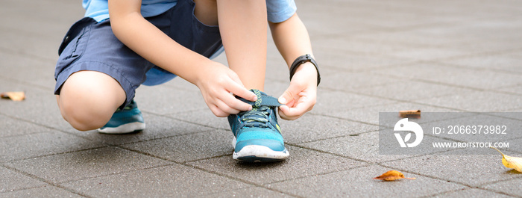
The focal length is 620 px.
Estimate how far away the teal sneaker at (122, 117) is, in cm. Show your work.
Edges: (98, 132), (138, 107)
Physical size across the line of sight ≈ 18.4 cm
Size in pixels = √((138 − 98)² + (132 − 107)²) = 47 px
Distance from the camera = focal length × physical size / size in pixels = 620 × 18.4 / 47 = 242.7 cm
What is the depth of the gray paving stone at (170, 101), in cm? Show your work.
Edges: (135, 101), (201, 97)
Physical size across the line of sight ≈ 33.3 cm
Size in pixels = √((201 − 135)² + (101 − 97)²) = 66 px
Distance from the camera = focal length × physical size / size in pixels = 620 × 33.3 / 66 = 312.8 cm
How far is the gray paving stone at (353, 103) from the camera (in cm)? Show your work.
Edges: (318, 98), (390, 110)
Physical size across the line of sight ≈ 35.0 cm
Size in pixels = √((390 − 318)² + (110 − 98)²) = 73 px
Distance from the camera = focal length × physical size / size in pixels = 620 × 35.0 / 73 = 297.3 cm
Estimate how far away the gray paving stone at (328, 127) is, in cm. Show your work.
Edges: (284, 140), (376, 125)
Physical size across the line of sight ≈ 37.0 cm
Size in pixels = √((376 − 284)² + (140 − 125)²) = 93 px
Distance from the camera = focal length × physical size / size in pixels = 620 × 37.0 / 93 = 246.7 cm
